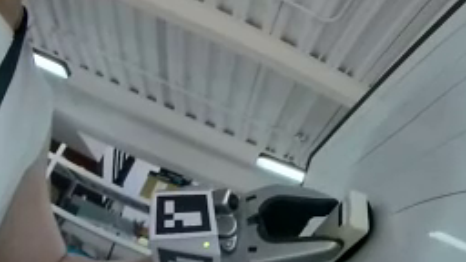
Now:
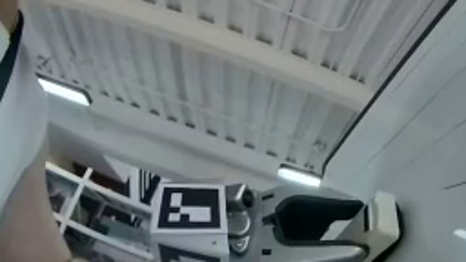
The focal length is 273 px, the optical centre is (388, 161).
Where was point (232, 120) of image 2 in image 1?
[213, 104]
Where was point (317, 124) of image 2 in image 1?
[301, 115]
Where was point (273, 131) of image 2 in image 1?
[255, 119]
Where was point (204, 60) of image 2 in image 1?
[190, 40]
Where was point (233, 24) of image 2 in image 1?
[224, 5]
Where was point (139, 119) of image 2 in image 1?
[117, 95]
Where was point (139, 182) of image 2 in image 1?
[113, 162]
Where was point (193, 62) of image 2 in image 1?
[179, 41]
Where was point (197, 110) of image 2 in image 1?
[178, 90]
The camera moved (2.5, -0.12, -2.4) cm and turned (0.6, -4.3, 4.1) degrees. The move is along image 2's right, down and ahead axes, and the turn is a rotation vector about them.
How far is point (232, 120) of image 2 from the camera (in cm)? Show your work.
Same point in image 1: (213, 104)
Lens distortion: too large to triangulate
Depth by eye ≈ 281.4 cm
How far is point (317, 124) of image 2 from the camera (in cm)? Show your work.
Same point in image 1: (301, 115)
Lens distortion: small
With the camera's turn undone = (301, 115) rotated by (-0.6, 4.3, -4.1) degrees = (320, 124)
Shift in x = 320 - 317 = 3 px, too small to triangulate
Depth by eye ≈ 276.1 cm
